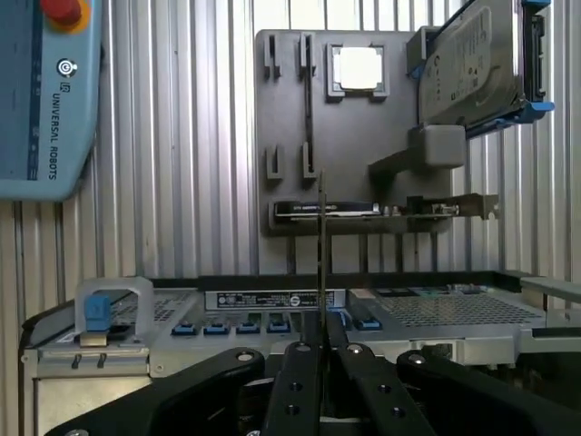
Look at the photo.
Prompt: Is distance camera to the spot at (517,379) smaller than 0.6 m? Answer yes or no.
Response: yes

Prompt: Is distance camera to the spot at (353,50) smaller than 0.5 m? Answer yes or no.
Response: yes

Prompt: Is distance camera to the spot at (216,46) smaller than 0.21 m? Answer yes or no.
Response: no

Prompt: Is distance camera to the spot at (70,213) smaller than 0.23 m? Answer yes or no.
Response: no

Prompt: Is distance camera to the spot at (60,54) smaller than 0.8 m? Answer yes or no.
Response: yes

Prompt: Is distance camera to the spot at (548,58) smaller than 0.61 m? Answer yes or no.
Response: yes

